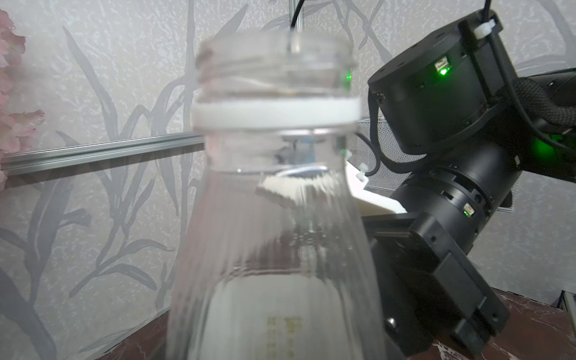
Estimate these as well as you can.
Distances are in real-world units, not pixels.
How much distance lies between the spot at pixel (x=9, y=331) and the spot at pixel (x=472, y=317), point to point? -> Around 662 mm
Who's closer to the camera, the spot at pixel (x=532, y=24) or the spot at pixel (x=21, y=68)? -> The spot at pixel (x=21, y=68)
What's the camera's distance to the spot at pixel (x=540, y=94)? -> Around 152 mm
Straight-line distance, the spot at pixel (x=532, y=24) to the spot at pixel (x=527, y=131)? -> Around 572 mm
